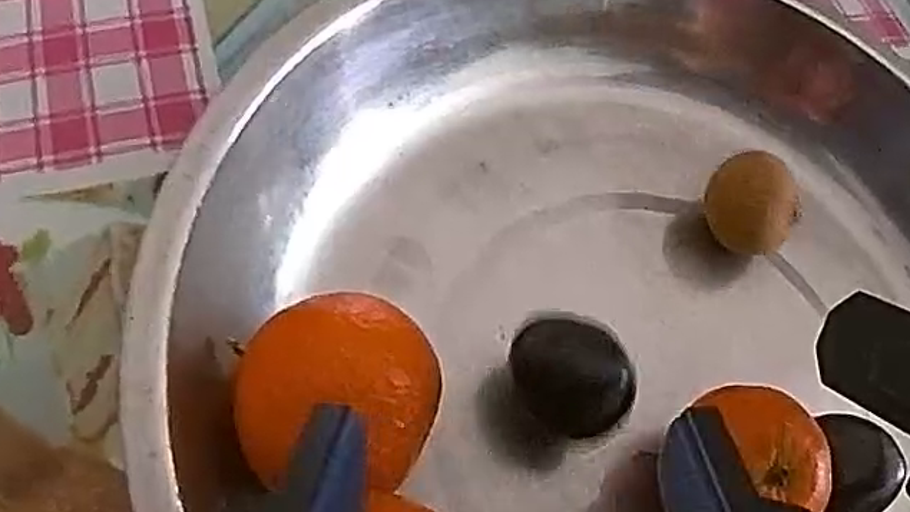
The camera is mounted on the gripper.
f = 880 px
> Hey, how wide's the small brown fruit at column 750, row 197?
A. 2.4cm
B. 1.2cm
A
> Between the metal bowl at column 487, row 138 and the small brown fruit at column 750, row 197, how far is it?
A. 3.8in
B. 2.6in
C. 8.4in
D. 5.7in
B
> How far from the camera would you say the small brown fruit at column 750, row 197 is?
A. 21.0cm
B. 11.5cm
A
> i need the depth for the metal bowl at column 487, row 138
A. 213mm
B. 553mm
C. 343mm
A
